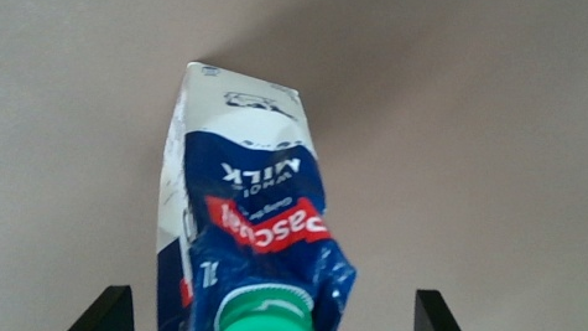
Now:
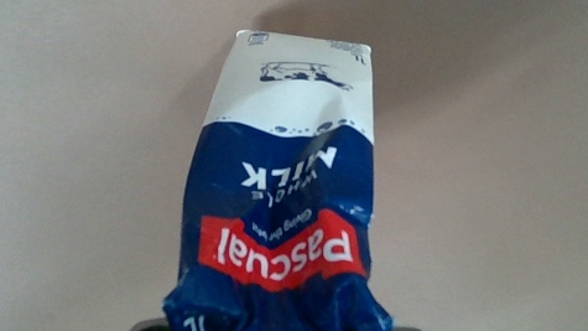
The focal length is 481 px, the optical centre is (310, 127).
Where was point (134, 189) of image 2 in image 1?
[110, 252]
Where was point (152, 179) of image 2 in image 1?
[127, 240]
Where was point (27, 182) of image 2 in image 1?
[5, 263]
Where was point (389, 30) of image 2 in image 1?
[323, 69]
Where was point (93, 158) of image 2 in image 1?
[67, 228]
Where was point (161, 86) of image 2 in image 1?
[124, 150]
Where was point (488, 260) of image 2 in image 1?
[458, 269]
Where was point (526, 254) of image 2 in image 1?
[492, 258]
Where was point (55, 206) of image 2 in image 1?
[34, 282]
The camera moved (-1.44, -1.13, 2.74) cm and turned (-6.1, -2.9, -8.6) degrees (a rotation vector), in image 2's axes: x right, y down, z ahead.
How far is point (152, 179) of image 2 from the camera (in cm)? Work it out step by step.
In image 1: (127, 240)
Lens distortion: small
With the camera's turn undone = (127, 240) rotated by (6.1, 2.9, 8.6) degrees = (146, 160)
Shift in y = 160 - 179 = -19 px
Pixels from centre = 160 - 127 = 33 px
Depth = (focal length * move down - pixels from centre * move ahead) / shift = (481 * (-1.13) - 33 * 2.74) / (-19) = (-543.53 - 90.42) / (-19) = -633.95 / (-19) = 33.4 cm
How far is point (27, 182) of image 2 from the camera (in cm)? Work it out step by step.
In image 1: (5, 263)
Lens distortion: small
With the camera's turn undone = (5, 263) rotated by (6.1, 2.9, 8.6) degrees = (31, 163)
Shift in y = 163 - 182 = -19 px
Pixels from centre = 163 - 127 = 36 px
Depth = (focal length * move down - pixels from centre * move ahead) / shift = (481 * (-1.13) - 36 * 2.74) / (-19) = (-543.53 - 98.64) / (-19) = -642.17 / (-19) = 33.8 cm
